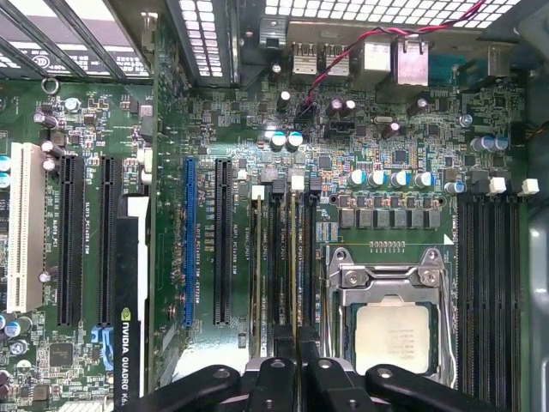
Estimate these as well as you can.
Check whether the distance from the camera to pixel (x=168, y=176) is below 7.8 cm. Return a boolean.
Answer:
false
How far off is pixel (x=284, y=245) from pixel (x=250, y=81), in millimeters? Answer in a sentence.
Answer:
A string stretched from pixel (x=250, y=81) to pixel (x=284, y=245) would measure 96 mm.
